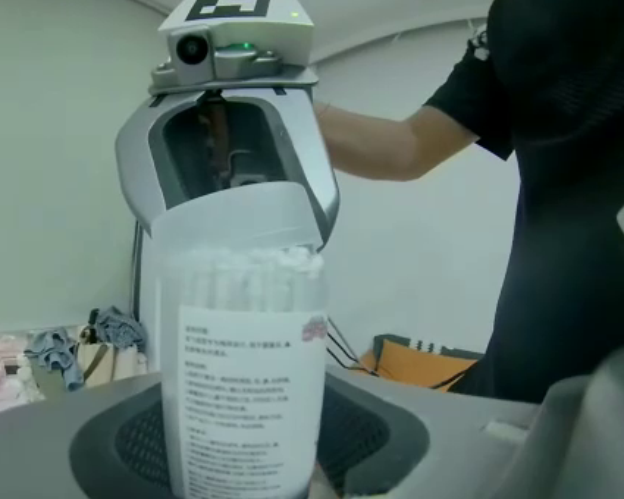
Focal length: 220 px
Operator: Determine whether the spot at pixel (403, 295) or the spot at pixel (78, 242) is closer to the camera.
Robot: spot at pixel (78, 242)
Operator: Report the depth value at the spot at pixel (339, 279). In feet, please. Just the number.
Robot: 5.1
Operator: So how far away from us is the spot at pixel (356, 102) in this picture (feet)? Just the number.
Robot: 5.2
Operator: depth check: the spot at pixel (414, 71) vs the spot at pixel (125, 210), which is farther
Robot: spot at pixel (414, 71)
